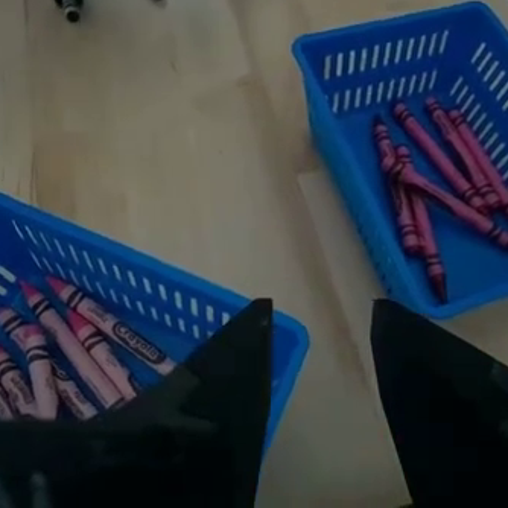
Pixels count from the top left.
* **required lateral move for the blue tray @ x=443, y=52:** Right
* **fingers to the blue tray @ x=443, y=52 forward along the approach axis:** 202 millimeters
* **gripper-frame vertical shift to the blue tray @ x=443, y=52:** Up: 60 millimeters
